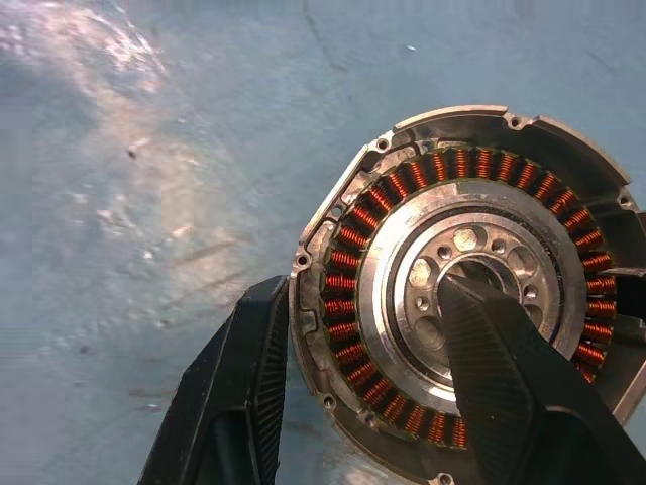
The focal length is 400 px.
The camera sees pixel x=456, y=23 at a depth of 6.5 inches.
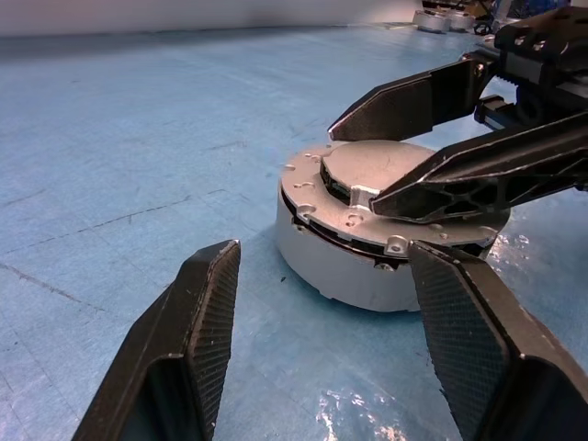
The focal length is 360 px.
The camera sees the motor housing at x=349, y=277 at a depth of 5.4 inches.
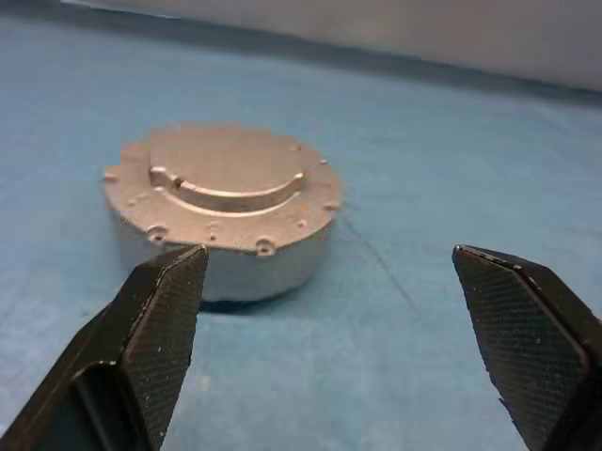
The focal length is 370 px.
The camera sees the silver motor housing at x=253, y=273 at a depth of 6.3 inches.
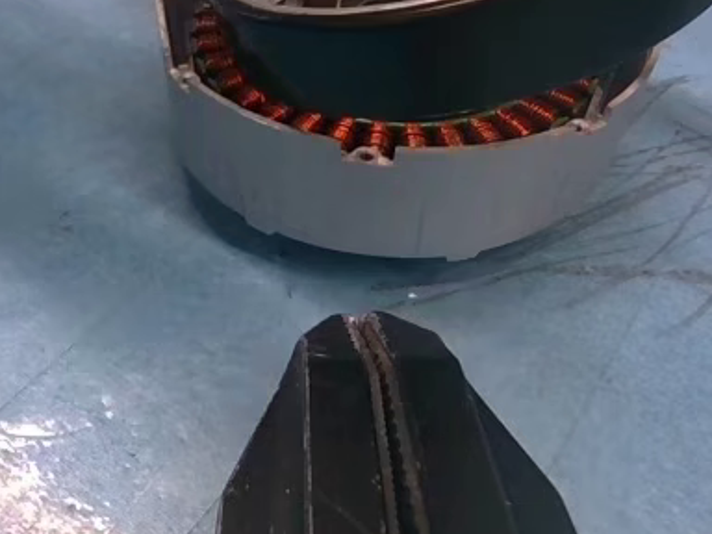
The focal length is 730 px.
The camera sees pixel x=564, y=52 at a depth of 4.0 inches.
